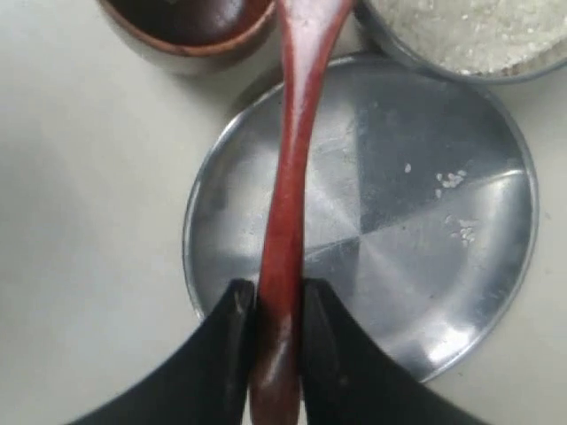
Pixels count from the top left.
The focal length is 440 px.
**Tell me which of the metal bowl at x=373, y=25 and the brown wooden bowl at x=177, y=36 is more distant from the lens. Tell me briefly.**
Probably the brown wooden bowl.

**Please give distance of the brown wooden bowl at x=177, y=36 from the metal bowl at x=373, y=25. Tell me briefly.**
Around 3.6 inches.

